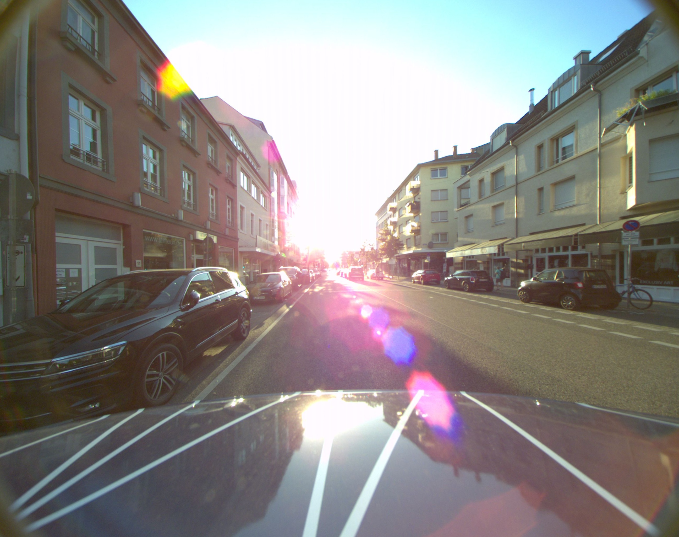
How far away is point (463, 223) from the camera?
23745 millimetres

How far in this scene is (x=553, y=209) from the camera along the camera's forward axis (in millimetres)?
14339

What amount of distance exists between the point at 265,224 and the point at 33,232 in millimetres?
19699

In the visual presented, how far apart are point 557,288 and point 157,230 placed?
15320mm

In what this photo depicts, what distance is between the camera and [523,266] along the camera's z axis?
1645 centimetres

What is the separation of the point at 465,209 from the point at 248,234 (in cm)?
2032

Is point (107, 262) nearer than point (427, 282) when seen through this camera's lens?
Yes

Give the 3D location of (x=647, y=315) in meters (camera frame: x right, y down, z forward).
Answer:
(10.36, 1.50, 8.06)

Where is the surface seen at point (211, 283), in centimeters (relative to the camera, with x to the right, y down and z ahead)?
(-247, 22, 455)

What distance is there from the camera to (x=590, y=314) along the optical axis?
27.8ft

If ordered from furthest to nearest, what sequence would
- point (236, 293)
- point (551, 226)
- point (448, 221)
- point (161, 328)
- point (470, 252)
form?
point (448, 221) → point (470, 252) → point (551, 226) → point (236, 293) → point (161, 328)

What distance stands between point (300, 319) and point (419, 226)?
30.6m

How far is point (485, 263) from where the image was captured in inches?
804

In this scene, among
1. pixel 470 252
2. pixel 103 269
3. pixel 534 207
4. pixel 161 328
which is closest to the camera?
pixel 161 328

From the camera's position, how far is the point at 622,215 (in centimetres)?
1085

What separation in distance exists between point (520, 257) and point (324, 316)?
1583 cm

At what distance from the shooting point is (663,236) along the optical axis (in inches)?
336

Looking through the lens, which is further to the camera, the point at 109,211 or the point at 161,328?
the point at 109,211

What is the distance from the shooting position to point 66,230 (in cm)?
628

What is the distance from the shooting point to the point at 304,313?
9.03 meters

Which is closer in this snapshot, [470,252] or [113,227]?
[113,227]

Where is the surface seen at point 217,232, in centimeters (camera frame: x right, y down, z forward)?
(-726, -225, 1401)

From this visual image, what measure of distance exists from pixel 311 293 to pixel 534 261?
49.2ft
